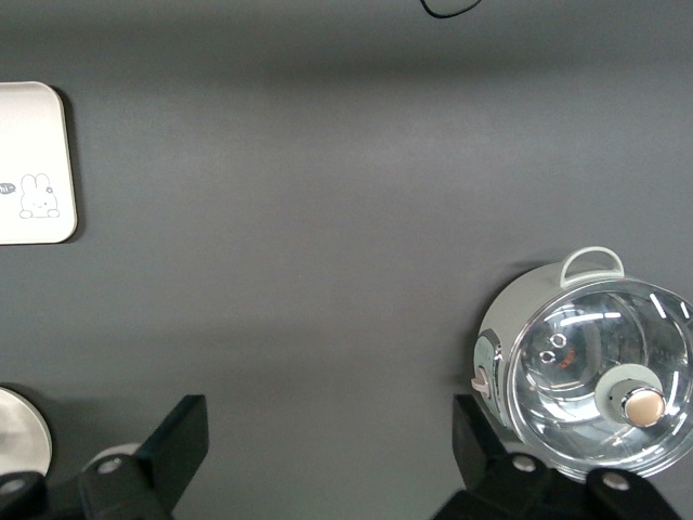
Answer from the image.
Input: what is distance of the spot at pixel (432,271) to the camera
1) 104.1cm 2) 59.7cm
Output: 2) 59.7cm
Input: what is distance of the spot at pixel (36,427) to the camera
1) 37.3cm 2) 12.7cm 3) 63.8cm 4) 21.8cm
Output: 3) 63.8cm
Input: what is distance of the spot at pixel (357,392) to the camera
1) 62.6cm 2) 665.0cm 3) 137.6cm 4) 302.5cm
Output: 1) 62.6cm
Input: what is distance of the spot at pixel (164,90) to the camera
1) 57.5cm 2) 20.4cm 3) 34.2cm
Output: 1) 57.5cm
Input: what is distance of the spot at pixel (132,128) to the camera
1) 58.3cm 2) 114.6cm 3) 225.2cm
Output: 1) 58.3cm
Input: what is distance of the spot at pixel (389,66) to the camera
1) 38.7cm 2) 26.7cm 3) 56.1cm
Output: 3) 56.1cm
